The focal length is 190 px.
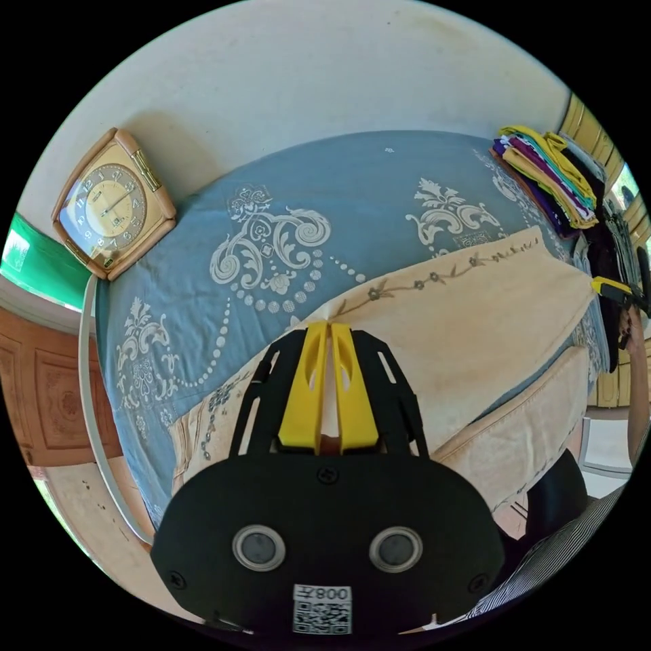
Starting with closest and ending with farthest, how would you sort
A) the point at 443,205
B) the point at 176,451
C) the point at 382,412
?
the point at 382,412, the point at 176,451, the point at 443,205

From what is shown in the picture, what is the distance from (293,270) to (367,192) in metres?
0.226

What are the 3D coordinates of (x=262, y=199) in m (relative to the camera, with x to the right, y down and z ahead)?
(-0.143, -0.285, 0.345)

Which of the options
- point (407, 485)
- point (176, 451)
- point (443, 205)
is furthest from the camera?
point (443, 205)

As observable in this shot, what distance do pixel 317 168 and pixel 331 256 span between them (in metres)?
0.259

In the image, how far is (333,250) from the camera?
30.7 cm

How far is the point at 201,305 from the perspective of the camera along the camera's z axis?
0.313 meters

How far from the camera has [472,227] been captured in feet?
0.968

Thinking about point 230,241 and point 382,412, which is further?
point 230,241

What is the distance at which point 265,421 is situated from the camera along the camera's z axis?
0.066 metres

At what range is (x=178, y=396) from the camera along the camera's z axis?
0.283 m

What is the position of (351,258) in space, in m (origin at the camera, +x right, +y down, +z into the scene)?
(0.039, -0.119, 0.302)

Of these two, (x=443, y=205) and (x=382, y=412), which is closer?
(x=382, y=412)

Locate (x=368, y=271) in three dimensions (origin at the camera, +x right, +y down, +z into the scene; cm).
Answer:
(6.6, -9.5, 29.5)

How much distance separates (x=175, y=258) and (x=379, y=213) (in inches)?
17.96

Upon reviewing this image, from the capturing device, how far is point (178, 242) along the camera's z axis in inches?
13.85

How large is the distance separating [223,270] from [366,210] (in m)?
0.294

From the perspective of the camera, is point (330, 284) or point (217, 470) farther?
point (330, 284)

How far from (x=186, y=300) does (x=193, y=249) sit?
0.123 metres

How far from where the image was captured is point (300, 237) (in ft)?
1.044

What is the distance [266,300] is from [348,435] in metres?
0.277

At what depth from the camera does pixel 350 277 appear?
29.6 centimetres

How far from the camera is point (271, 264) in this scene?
1.029 ft
